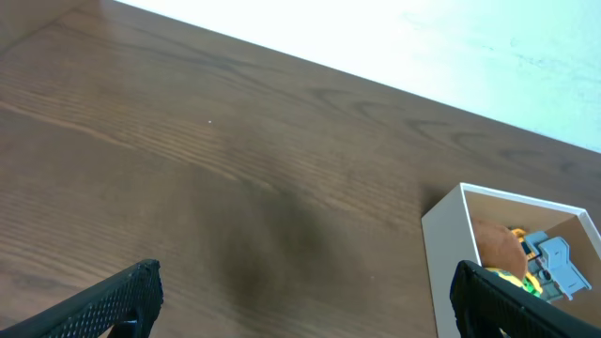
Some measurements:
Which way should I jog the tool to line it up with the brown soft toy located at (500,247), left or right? right
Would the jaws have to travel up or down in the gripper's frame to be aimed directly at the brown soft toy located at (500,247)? down
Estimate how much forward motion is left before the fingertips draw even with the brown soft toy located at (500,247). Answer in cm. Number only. 21.3
